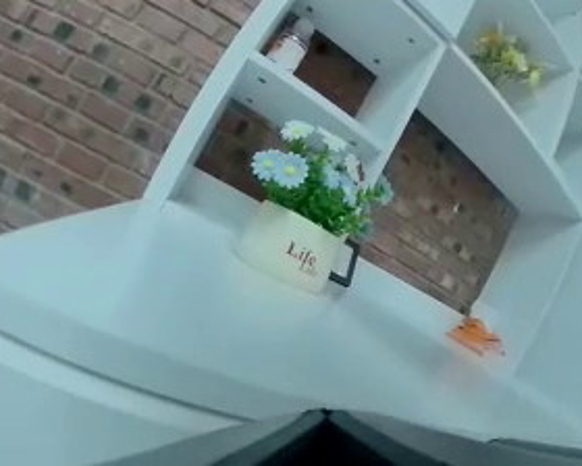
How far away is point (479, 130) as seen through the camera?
698mm

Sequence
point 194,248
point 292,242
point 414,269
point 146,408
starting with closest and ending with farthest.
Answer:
point 146,408 < point 194,248 < point 292,242 < point 414,269

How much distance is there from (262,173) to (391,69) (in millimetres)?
511

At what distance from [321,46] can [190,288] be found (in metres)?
0.768

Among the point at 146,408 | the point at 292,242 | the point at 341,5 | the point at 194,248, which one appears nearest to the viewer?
the point at 146,408

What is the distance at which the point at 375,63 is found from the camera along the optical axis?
0.671 m

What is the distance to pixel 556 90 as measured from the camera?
2.186 feet

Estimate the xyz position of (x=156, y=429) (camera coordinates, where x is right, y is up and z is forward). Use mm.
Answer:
(-46, -64, 91)

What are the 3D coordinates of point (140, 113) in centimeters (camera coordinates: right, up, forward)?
(-34.2, 27.2, 67.3)

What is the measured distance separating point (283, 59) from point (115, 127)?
401mm

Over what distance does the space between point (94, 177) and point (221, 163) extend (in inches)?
11.51

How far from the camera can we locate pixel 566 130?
2.746 feet

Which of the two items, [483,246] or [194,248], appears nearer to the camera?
[194,248]

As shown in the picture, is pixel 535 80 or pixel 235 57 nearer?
pixel 235 57

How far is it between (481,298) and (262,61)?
964mm

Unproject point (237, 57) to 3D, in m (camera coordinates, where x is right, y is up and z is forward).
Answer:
(-0.078, 0.248, 0.420)

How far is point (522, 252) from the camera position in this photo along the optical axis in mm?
868

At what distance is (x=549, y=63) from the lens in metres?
0.664

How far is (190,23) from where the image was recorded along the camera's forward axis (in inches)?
26.24

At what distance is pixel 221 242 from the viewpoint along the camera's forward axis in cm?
39.7

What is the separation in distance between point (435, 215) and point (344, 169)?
696 millimetres

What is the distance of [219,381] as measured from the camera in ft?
0.352

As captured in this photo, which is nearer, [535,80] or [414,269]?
[535,80]
